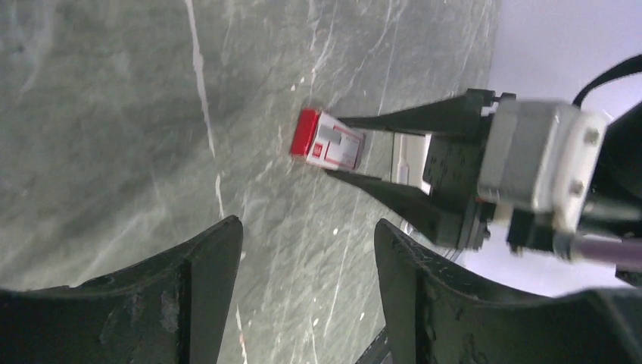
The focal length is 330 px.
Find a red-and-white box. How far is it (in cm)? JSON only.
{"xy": [328, 144], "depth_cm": 24.8}
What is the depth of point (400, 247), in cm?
10.3
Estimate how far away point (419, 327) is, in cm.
8.2
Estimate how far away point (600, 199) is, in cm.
19.5
